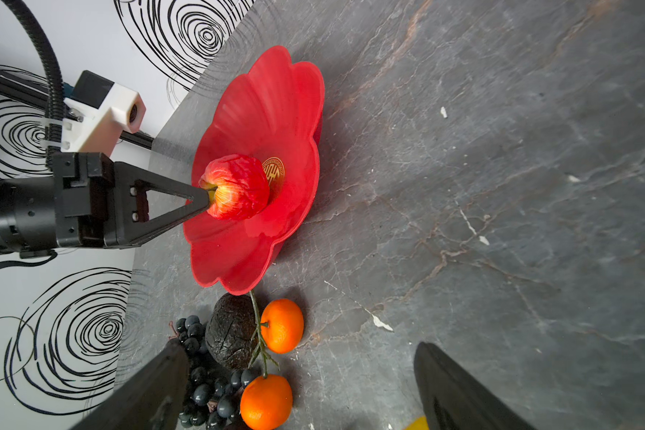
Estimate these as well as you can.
### If the gripper moved a little to the right in this view, would it get closer to the red apple at <235, 181>?
(a) yes
(b) no
b

### Which side of the red apple at <235, 181> is its near side to the gripper, right or left, as the camera sees it?
(a) left
(b) right
b

